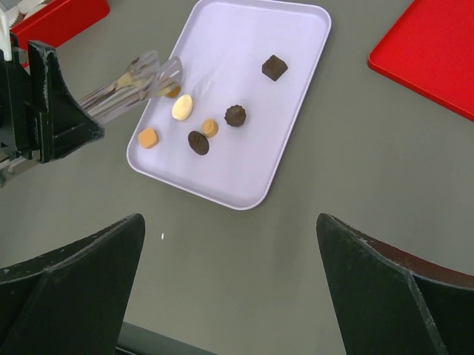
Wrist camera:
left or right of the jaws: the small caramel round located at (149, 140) Left, no doubt.
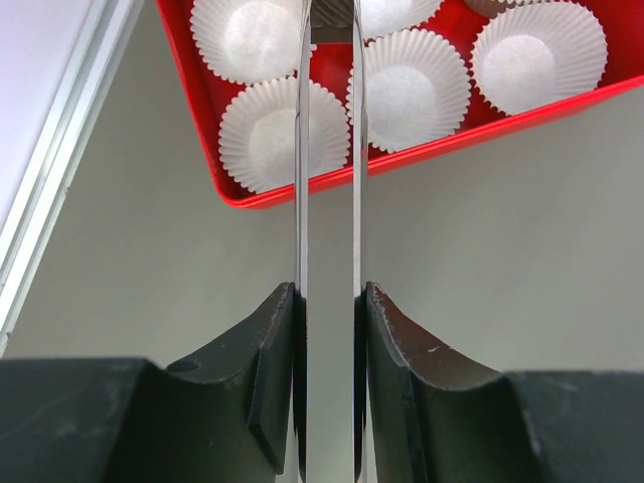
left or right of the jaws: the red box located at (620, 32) Right, no doubt.
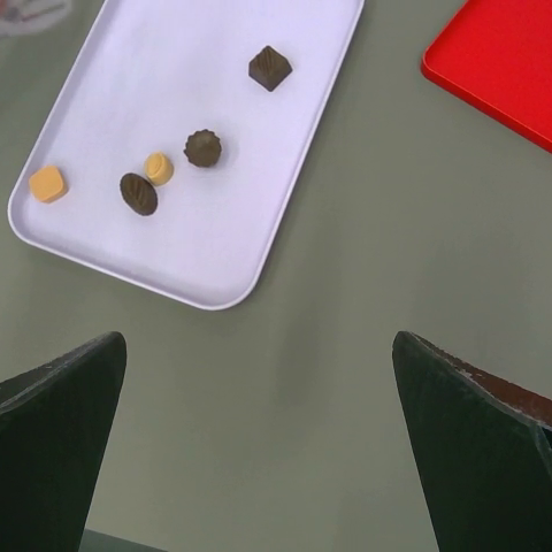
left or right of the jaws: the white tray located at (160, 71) Left, no doubt.
